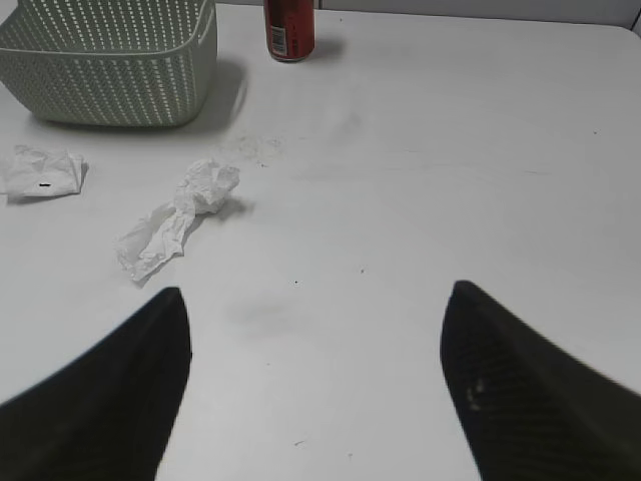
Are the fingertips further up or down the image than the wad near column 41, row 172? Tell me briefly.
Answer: In the image, the fingertips appear further down.
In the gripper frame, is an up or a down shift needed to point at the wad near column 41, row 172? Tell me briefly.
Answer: The gripper should go down.
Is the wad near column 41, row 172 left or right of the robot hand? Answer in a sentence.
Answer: Horizontally, the wad near column 41, row 172 is offset from the gripper to the left.
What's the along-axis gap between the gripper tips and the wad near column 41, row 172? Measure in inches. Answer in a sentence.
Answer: The gripper's remaining advance to be level with the wad near column 41, row 172 is 13 in.
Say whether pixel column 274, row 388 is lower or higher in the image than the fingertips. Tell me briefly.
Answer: In the image, pixel column 274, row 388 appears lower than the fingertips.
